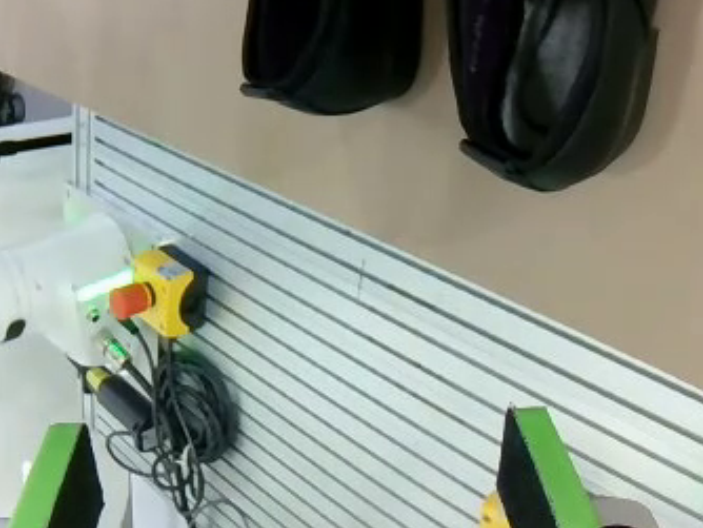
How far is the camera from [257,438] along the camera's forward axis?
0.874 m

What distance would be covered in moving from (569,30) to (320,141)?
8.13 inches

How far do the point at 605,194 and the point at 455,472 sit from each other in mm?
379

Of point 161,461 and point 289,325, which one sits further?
point 161,461

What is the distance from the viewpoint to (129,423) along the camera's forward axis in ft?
3.297

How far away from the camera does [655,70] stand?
33.7 centimetres

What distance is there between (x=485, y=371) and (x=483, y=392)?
21 millimetres

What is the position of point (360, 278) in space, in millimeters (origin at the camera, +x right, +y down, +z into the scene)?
(9, 14, 696)

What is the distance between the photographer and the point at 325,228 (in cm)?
71.0

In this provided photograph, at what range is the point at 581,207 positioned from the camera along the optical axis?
38.4 centimetres

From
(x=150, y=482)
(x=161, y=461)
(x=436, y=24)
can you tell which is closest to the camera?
(x=436, y=24)

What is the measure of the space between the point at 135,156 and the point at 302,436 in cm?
39.2

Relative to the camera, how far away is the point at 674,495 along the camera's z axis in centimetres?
52.9

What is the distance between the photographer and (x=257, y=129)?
53.4 centimetres

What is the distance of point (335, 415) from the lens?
768mm

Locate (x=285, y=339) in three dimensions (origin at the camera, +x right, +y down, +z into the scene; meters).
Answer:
(-0.068, 0.079, 0.792)

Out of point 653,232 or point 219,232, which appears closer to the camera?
point 653,232

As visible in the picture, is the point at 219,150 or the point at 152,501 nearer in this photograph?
the point at 219,150

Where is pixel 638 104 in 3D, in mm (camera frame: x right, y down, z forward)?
(128, -69, 317)

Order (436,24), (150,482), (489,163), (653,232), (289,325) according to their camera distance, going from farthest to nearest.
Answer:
(150,482)
(289,325)
(436,24)
(653,232)
(489,163)

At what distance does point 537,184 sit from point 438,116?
13.2cm

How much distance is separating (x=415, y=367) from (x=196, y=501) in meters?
0.465

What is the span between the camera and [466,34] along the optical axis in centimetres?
31.0
